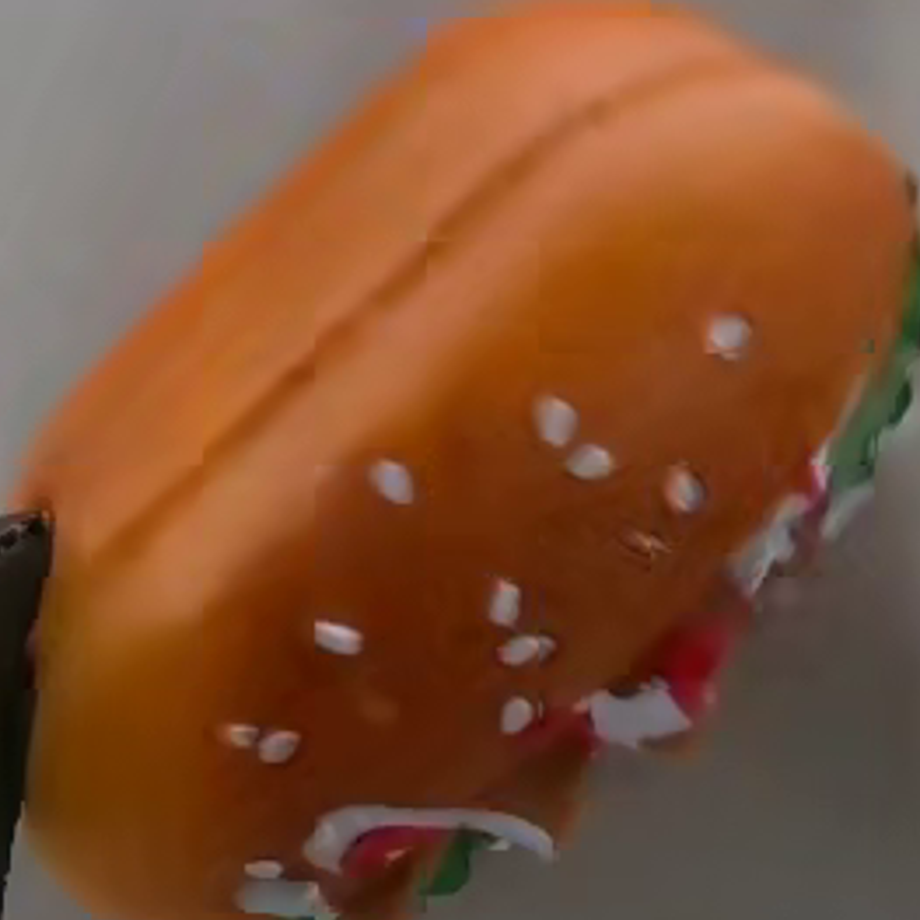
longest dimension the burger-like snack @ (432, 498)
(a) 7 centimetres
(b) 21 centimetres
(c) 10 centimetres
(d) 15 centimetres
a
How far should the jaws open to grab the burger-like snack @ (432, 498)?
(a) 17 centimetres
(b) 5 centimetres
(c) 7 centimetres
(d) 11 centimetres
b
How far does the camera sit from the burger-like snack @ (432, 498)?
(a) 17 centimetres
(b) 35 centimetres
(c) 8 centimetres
c
